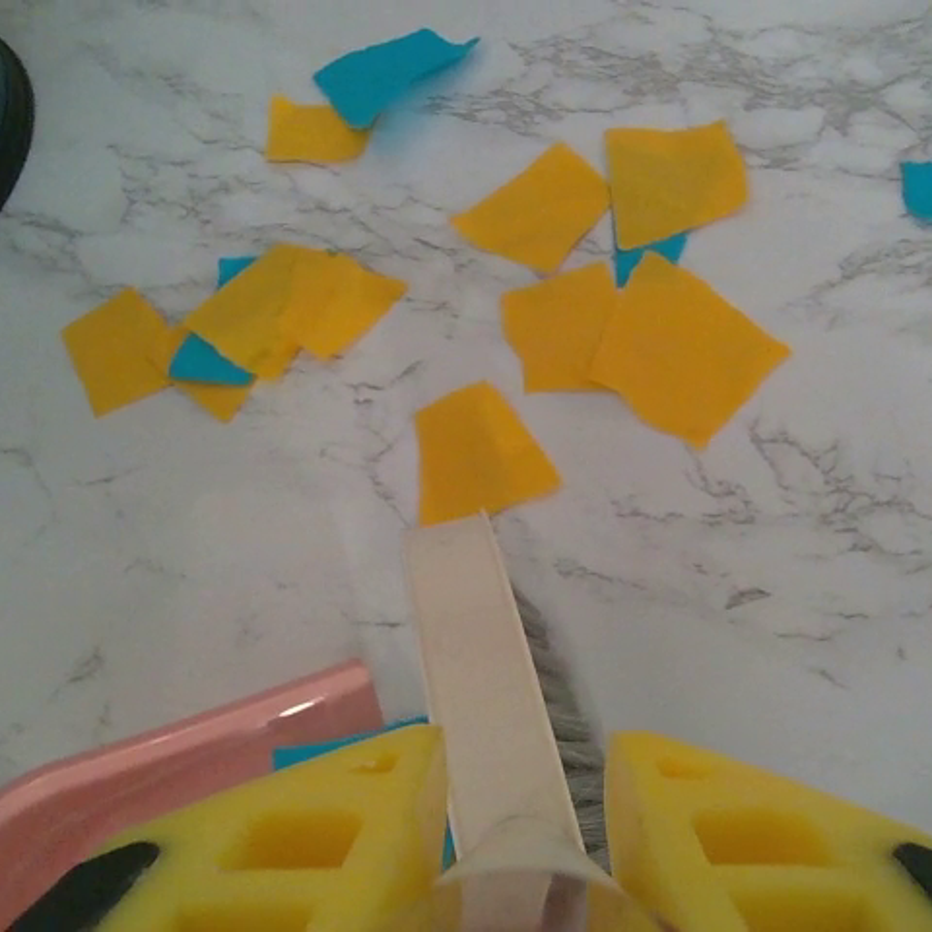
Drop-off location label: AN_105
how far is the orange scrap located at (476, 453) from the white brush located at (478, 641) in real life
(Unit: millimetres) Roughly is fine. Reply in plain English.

That's roughly 133 millimeters.

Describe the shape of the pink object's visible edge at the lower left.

It is a long, mostly straight edge that curves at its left end.

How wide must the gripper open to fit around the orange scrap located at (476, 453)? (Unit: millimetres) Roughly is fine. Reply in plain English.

Just about 42 millimeters.

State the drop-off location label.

AN_105

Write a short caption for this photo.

Gripper sweeping up colourful scraps

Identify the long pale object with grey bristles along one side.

It is a hand brush.

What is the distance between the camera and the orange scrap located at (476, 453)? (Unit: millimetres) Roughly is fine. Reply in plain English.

Its depth is about 278 millimeters.

